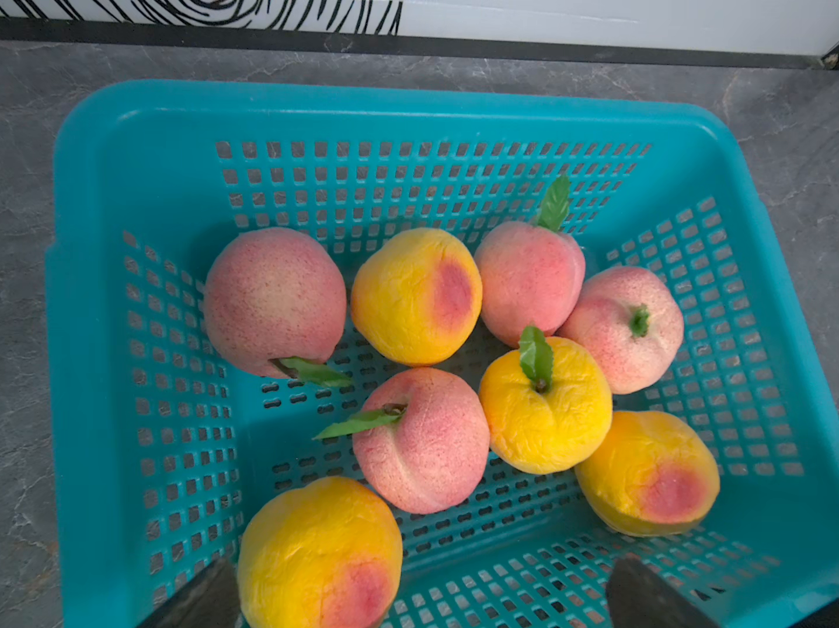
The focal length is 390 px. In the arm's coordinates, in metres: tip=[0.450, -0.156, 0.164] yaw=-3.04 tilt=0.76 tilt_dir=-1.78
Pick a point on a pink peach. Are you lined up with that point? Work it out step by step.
Pink peach: pixel (275, 295)
Going straight down, the gripper lands at: (365, 521)
Offset right in the image ≈ -0.047 m
Offset up in the image ≈ 0.093 m
Image right, in the arm's axes = (cos(yaw), sin(yaw)) = (cos(-3.04), sin(-3.04)) = (-0.995, -0.101)
Image up, in the arm's axes = (-sin(yaw), cos(yaw)) = (0.101, -0.995)
Move = offset right * image right + offset up * image up = -0.047 * (-0.995, -0.101) + 0.093 * (0.101, -0.995) = (0.056, -0.088) m
Goal = tip + move = (0.450, -0.156) + (0.056, -0.088) = (0.506, -0.244) m
Distance to move = sqrt(0.056^2 + (-0.088)^2) = 0.104 m
Lined up (within 0.02 m)? 0.104 >= 0.02, so no
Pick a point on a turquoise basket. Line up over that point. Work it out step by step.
Turquoise basket: pixel (185, 164)
Going straight down, the gripper lands at: (365, 521)
Offset right in the image ≈ -0.087 m
Offset up in the image ≈ 0.144 m
Image right, in the arm's axes = (cos(yaw), sin(yaw)) = (cos(-3.04), sin(-3.04)) = (-0.995, -0.101)
Image up, in the arm's axes = (-sin(yaw), cos(yaw)) = (0.101, -0.995)
Move = offset right * image right + offset up * image up = -0.087 * (-0.995, -0.101) + 0.144 * (0.101, -0.995) = (0.101, -0.134) m
Goal = tip + move = (0.450, -0.156) + (0.101, -0.134) = (0.551, -0.290) m
Distance to move = sqrt(0.101^2 + (-0.134)^2) = 0.168 m
Lined up already (within 0.02 m)? 0.168 >= 0.02, so no
